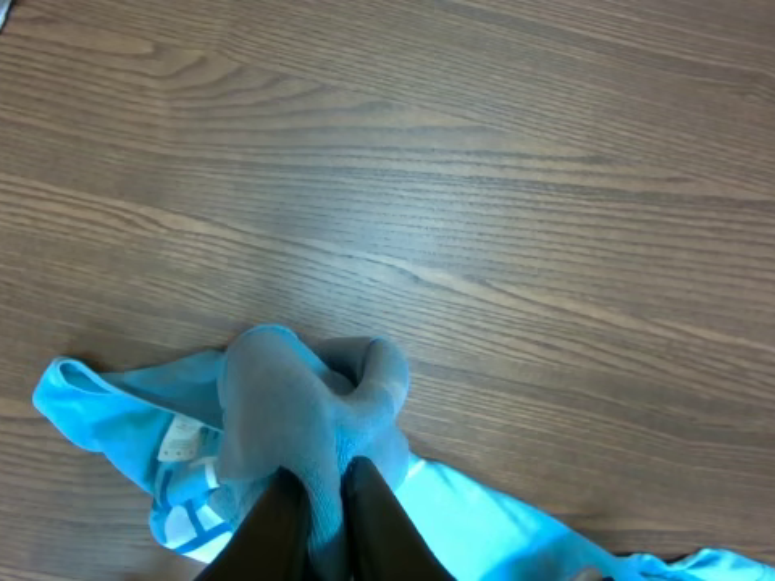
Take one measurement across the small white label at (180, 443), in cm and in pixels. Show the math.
True span ≈ 3.3 cm
Opposite edges: (176, 460), (188, 416)
Apparent span = sqrt((188 - 176)^2 + (460 - 416)^2) = 46 px
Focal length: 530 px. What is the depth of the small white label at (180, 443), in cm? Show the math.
Distance from the camera = focal length * true span / apparent span = 530 * 3.3 / 46 = 38.0 cm
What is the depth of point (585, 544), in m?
0.402
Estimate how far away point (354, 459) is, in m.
0.089
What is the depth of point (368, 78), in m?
0.406
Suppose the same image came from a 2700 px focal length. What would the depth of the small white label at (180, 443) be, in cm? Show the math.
Distance from the camera = focal length * true span / apparent span = 2700 * 3.3 / 46 = 193.7 cm
